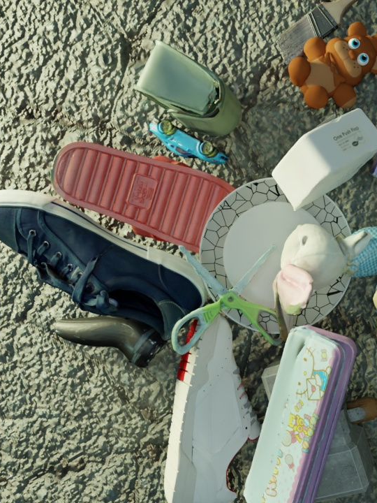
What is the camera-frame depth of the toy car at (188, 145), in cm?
79.1
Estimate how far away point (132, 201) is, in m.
0.762
